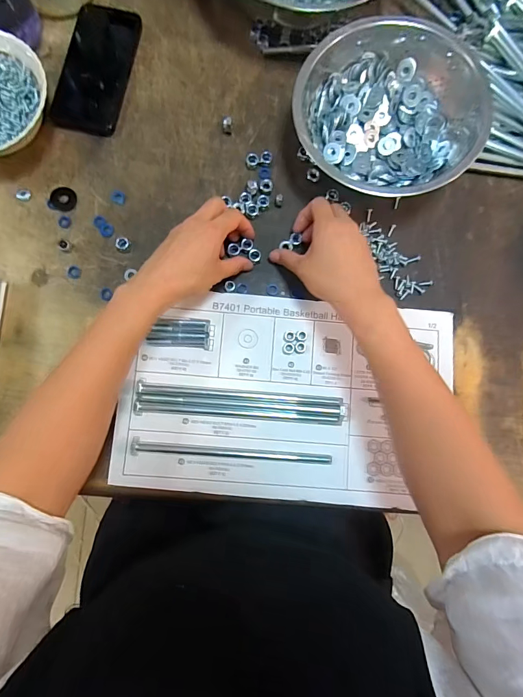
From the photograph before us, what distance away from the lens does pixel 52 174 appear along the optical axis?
0.443 m

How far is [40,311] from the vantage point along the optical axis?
1.387ft

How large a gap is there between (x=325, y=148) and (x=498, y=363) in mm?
333

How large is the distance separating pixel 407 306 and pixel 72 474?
403mm

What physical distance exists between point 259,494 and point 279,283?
0.794 feet

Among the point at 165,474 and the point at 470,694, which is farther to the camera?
the point at 165,474

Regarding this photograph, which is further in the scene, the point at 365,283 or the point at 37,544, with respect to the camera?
the point at 365,283

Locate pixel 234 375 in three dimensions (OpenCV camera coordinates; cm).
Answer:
(-3.1, 3.1, 41.9)

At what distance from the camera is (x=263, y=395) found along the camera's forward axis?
420mm

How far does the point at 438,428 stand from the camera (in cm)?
31.4

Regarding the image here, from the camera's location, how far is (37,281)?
0.426m

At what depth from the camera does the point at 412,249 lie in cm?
45.2

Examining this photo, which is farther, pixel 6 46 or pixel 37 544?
pixel 6 46

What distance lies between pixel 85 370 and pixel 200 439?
0.149m

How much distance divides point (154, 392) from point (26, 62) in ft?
1.318

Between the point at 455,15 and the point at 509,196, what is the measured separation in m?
0.256

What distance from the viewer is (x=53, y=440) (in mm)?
307

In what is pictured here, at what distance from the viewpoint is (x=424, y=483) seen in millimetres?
316

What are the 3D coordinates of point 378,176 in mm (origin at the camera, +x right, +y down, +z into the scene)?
(139, -203, 434)

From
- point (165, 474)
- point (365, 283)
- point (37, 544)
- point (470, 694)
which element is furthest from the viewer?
point (165, 474)

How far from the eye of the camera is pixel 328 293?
0.365m

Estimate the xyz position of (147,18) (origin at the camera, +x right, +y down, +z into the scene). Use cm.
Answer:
(-14.8, -42.9, 47.5)

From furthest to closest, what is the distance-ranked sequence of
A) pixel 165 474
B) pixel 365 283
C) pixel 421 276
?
pixel 421 276 → pixel 165 474 → pixel 365 283
